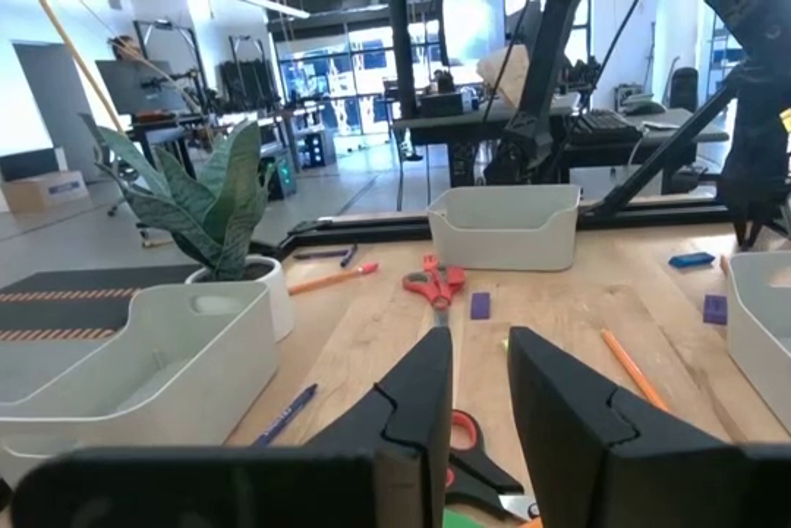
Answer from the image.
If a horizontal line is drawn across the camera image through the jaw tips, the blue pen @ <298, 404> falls below it.
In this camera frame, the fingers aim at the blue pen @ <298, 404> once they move down.
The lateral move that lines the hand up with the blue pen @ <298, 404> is 12.5 cm to the left.
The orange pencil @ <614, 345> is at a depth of 41.9 cm.
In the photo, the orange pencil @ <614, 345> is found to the right of the gripper.
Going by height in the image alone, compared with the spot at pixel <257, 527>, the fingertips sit higher.
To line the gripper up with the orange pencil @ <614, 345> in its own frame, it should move 14.5 cm to the right and 15.2 cm down.
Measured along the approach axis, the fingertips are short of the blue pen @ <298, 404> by 23.0 cm.
